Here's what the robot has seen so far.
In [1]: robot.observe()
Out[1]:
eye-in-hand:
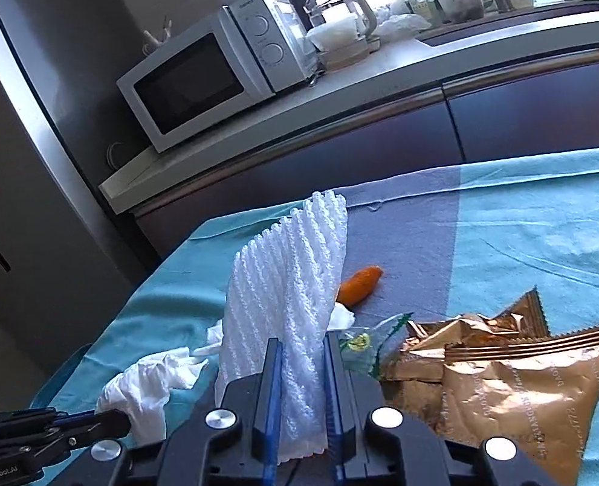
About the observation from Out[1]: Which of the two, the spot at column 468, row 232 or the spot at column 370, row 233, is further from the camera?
the spot at column 370, row 233
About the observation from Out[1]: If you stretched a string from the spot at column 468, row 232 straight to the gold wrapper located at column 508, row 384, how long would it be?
around 15.9 centimetres
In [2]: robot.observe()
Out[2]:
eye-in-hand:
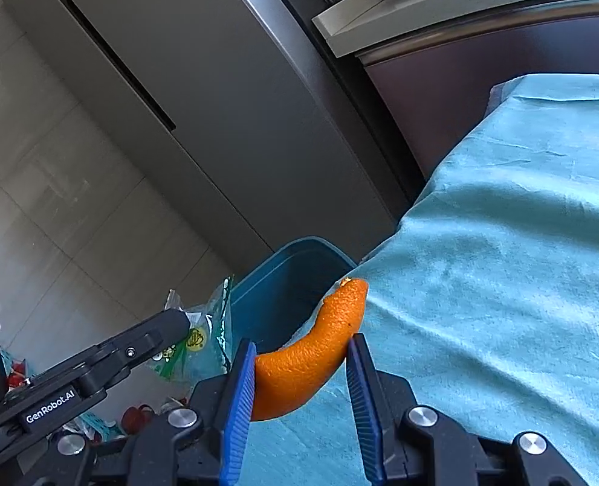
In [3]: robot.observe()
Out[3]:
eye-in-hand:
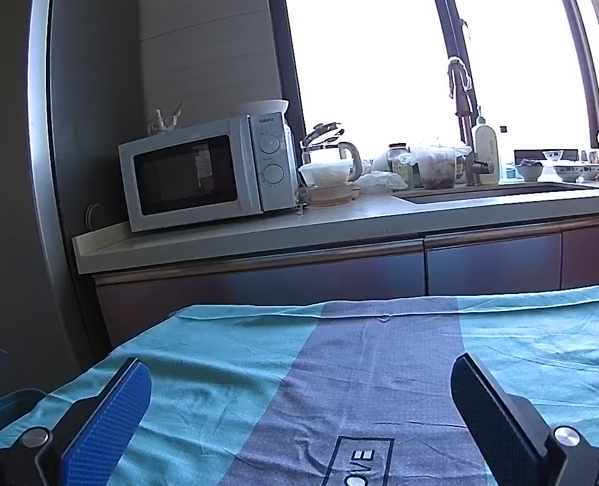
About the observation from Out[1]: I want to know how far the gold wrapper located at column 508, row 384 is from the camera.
around 14.4 centimetres
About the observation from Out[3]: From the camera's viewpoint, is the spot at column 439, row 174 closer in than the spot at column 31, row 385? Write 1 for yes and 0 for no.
0
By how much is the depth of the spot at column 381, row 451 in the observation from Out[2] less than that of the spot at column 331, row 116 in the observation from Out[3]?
123.8 centimetres
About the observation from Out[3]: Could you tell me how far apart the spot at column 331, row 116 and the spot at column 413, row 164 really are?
around 35.0 centimetres
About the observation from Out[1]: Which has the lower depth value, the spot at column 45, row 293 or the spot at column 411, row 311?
the spot at column 411, row 311
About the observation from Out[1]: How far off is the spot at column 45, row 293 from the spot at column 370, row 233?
around 105.4 centimetres
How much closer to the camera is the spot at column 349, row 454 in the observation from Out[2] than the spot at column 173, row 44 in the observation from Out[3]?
101.1 centimetres
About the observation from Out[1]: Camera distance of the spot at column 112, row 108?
around 89.7 centimetres
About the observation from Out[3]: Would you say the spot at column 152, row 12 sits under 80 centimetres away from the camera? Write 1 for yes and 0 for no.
0
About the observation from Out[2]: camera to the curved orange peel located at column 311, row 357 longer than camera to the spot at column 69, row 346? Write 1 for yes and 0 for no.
0
